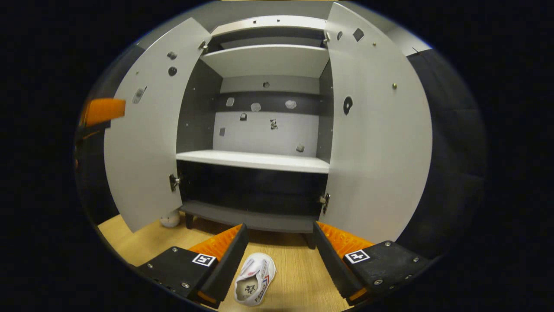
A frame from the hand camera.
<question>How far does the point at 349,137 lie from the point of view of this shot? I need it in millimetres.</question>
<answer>231 millimetres.</answer>
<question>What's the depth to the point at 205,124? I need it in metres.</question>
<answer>0.531 metres.</answer>
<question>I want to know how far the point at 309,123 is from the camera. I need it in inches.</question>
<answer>23.0 inches.</answer>
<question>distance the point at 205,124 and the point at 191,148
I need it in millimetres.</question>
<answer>141 millimetres.</answer>
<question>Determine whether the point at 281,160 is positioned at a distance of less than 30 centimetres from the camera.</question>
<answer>Nope.</answer>
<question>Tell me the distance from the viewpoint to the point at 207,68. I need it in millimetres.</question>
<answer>407 millimetres.</answer>
